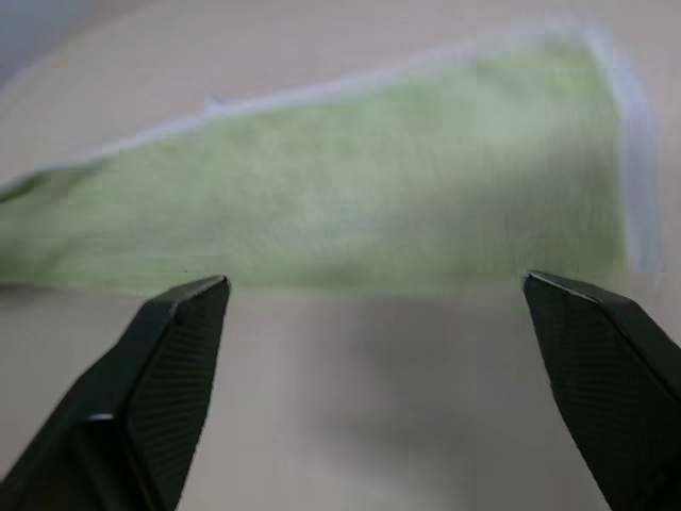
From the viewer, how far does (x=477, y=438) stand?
105 millimetres

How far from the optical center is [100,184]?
0.908 feet

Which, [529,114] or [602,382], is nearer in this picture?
[602,382]

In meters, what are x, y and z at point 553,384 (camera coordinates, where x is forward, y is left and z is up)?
(0.087, -0.046, -0.027)

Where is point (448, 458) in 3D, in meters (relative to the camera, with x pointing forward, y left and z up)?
(0.107, -0.029, -0.052)

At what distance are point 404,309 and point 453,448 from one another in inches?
1.73

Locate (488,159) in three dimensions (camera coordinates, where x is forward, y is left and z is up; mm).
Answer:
(147, -54, 33)

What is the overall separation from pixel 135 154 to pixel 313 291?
185 mm

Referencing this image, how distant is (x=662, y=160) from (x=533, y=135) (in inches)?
1.47

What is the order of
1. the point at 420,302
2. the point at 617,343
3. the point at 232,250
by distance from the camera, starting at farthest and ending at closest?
the point at 232,250 > the point at 420,302 > the point at 617,343

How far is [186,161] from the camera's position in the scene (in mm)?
241

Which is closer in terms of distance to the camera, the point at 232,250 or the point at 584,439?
the point at 584,439

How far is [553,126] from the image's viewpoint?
5.49 inches

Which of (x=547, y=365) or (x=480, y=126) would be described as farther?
(x=480, y=126)

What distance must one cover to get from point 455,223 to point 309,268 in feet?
0.191

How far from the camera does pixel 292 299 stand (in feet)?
0.526

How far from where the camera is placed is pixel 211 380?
0.284ft

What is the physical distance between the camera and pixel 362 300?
0.146m

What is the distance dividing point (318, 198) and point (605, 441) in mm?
135

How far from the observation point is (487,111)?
0.511 feet

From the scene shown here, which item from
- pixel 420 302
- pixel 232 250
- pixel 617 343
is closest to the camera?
pixel 617 343

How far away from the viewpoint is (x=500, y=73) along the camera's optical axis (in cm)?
16.1

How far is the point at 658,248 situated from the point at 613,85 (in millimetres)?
61
